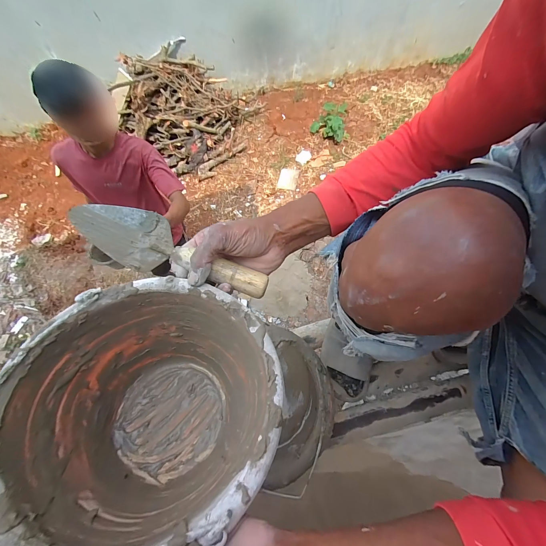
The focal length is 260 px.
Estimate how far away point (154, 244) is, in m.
0.326
